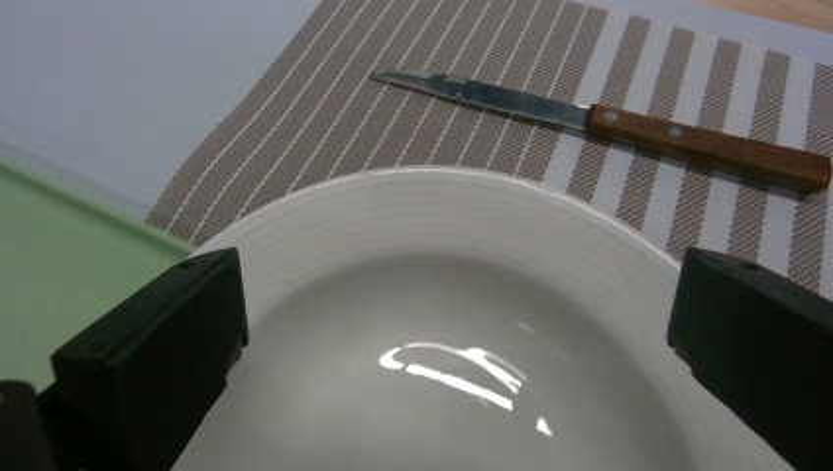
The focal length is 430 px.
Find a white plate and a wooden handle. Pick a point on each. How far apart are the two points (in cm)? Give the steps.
White plate: at (458, 301), depth ≈ 15.3 cm
Wooden handle: at (794, 169), depth ≈ 17.5 cm
Difference in the image plane ≈ 15.0 cm
Depth difference = 17.5 - 15.3 = 2.2 cm
Total distance = sqrt(difference in the image plane^2 + depth difference^2) = sqrt(15.0^2 + 2.2^2) = 15.2 cm
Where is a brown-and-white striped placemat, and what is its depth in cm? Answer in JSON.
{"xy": [323, 124], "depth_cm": 20.9}
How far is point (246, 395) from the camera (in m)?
0.14
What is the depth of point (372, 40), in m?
0.23
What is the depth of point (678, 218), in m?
0.18
